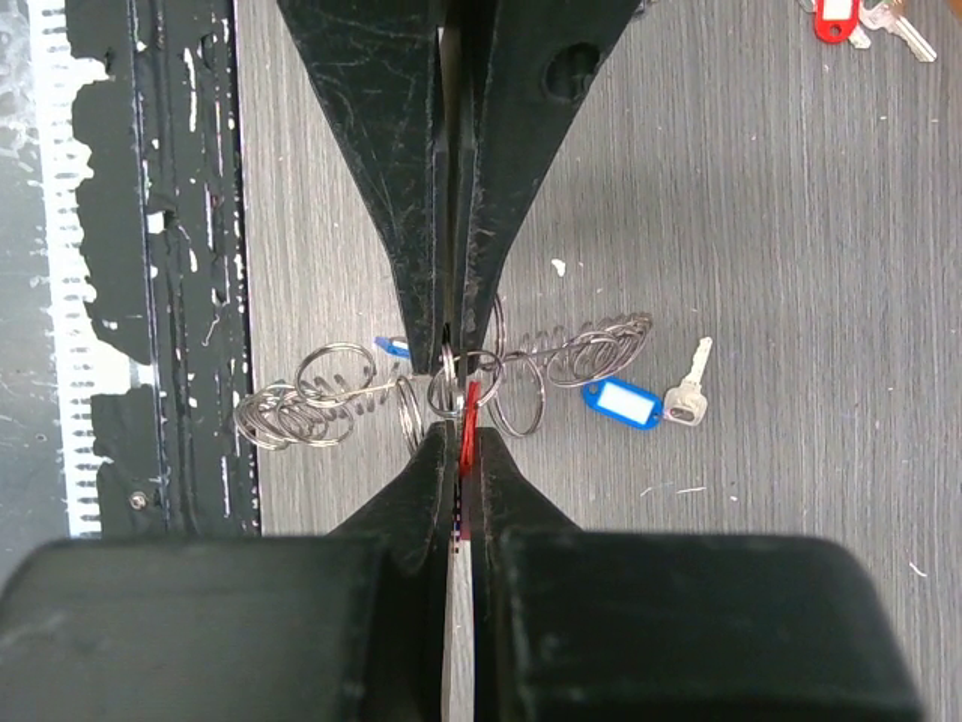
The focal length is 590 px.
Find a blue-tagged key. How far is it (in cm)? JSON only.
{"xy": [629, 405], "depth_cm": 34.6}
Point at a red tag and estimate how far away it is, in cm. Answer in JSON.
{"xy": [469, 444], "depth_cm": 12.1}
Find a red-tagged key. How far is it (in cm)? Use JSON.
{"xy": [844, 26], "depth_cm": 32.5}
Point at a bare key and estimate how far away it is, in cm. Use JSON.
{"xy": [896, 26], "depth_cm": 32.4}
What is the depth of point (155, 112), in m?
0.363
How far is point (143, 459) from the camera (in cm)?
37.5
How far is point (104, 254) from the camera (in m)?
0.369
